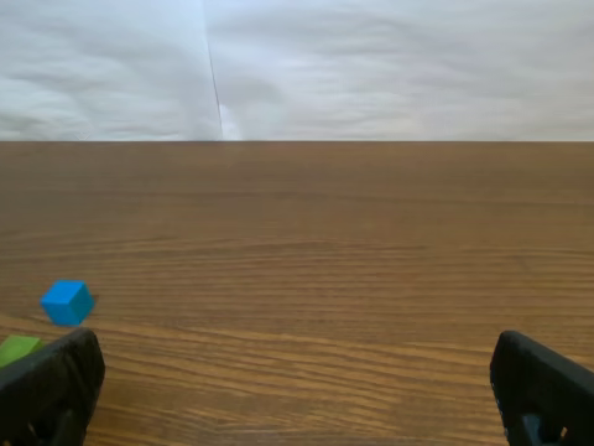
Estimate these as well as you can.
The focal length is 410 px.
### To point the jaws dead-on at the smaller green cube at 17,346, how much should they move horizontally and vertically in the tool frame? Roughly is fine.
Left by 202mm, then down by 138mm.

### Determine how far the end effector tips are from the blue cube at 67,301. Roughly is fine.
300mm.

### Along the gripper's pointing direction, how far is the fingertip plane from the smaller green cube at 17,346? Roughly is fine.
137mm.

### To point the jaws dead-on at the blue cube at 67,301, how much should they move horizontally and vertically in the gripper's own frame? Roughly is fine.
Left by 191mm, then down by 137mm.

